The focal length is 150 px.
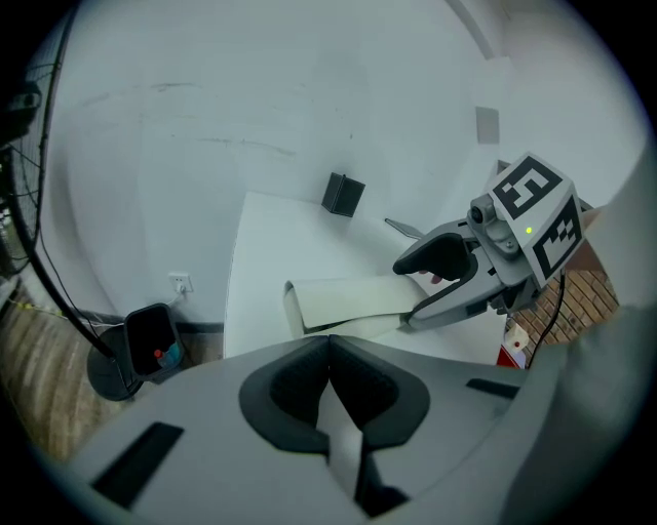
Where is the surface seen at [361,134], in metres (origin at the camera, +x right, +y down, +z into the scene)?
(0.115, -0.443, 0.454)

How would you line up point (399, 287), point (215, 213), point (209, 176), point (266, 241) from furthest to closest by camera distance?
1. point (215, 213)
2. point (209, 176)
3. point (266, 241)
4. point (399, 287)

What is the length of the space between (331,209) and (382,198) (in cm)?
29.4

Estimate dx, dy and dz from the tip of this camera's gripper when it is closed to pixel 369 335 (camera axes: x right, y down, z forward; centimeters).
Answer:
(3.0, 2.0, 2.8)

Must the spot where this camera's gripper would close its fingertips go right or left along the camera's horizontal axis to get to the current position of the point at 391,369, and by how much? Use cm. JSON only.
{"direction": "right", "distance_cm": 2.1}

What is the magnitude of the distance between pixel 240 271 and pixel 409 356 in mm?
181

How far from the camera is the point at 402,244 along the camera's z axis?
502 millimetres

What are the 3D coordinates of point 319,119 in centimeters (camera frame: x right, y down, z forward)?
(-2.9, -44.0, 38.5)

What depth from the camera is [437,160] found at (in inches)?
24.53

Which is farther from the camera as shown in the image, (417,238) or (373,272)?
(417,238)

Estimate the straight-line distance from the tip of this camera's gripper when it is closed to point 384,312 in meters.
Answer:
0.056

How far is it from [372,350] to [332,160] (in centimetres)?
56.2

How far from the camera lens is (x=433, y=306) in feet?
0.420

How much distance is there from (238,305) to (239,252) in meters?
0.087

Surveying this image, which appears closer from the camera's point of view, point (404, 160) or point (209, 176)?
point (209, 176)

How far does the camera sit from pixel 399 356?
6.9 centimetres

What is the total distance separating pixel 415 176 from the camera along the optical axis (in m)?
0.638

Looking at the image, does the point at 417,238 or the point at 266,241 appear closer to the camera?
the point at 266,241

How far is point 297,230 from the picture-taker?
0.314 metres

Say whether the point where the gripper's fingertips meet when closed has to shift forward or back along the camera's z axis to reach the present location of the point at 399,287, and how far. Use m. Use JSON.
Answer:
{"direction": "forward", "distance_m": 0.060}

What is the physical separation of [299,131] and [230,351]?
0.548 meters

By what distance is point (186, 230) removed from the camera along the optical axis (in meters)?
0.424

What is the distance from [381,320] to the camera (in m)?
0.145

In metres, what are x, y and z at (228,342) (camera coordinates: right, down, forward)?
(-0.080, 0.066, 0.102)

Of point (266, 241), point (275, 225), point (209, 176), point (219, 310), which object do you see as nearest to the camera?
point (266, 241)

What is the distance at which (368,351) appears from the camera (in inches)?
3.14

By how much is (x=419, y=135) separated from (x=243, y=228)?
2.564ft
